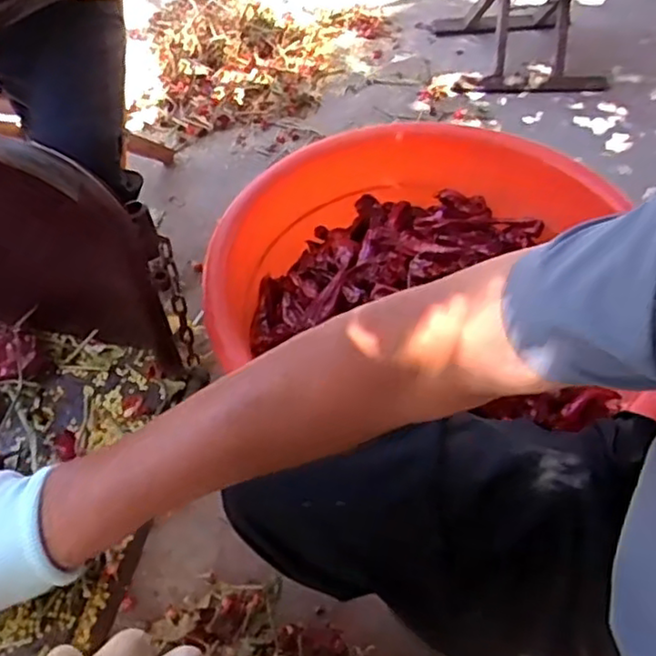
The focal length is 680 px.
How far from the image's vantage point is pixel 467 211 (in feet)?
3.406

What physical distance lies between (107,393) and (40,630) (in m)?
0.177

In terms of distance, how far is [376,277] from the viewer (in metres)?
0.914

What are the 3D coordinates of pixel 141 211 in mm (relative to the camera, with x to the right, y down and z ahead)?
(-124, -78, 442)

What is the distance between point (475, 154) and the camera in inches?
40.82

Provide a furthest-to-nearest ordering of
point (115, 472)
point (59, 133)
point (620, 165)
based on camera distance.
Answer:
point (620, 165) → point (59, 133) → point (115, 472)

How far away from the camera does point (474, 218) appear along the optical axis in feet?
3.355

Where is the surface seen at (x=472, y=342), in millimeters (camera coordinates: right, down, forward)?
(70, 7, 337)

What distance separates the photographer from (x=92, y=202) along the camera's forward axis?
1.344ft

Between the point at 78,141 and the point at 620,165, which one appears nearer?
the point at 78,141

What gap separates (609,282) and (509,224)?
783mm

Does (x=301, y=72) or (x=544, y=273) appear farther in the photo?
(x=301, y=72)

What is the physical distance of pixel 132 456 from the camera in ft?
1.283

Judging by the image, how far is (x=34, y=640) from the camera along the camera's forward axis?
0.436 m

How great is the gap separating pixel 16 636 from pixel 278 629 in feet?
1.440

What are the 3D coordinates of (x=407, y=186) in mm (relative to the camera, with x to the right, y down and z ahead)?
(125, -228, 1088)

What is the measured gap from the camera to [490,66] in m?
1.433

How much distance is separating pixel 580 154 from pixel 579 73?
0.206m

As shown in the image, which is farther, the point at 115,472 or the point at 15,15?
the point at 15,15

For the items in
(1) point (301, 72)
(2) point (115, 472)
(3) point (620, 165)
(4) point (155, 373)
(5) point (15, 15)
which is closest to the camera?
(2) point (115, 472)

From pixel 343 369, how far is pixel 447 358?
0.184 feet

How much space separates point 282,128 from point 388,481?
1.042 metres

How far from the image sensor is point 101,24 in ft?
2.631
